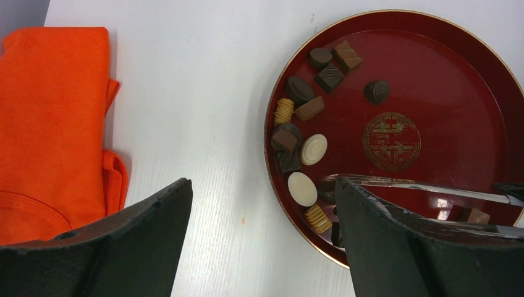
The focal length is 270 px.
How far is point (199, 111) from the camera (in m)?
0.318
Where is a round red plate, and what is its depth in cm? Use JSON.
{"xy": [453, 102], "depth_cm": 32.1}
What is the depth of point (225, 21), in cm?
33.0
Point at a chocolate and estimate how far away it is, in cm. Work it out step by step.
Pixel: (330, 77)
Opposite edges: (321, 86), (338, 69)
Apparent size = sqrt((338 - 321)**2 + (86 - 69)**2) = 24 px
True size ~ 2.8 cm
Depth = focal length * true size / apparent size = 270 * 2.8 / 24 = 31.5 cm
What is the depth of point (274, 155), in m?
0.301
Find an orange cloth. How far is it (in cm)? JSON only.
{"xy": [64, 176], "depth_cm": 28.9}
